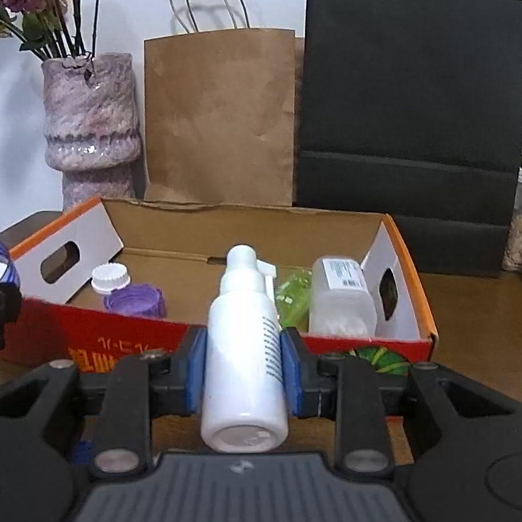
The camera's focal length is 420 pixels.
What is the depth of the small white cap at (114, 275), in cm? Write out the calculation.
True size ~ 4.1 cm
Endpoints: (91, 286), (127, 269)
Size in the image = sqrt((127 - 91)**2 + (286 - 269)**2) = 40 px
Depth = focal length * true size / size in the image = 420 * 4.1 / 40 = 43.0 cm
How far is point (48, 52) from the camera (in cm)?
47.7
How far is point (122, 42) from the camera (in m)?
0.55
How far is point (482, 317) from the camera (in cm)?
36.1
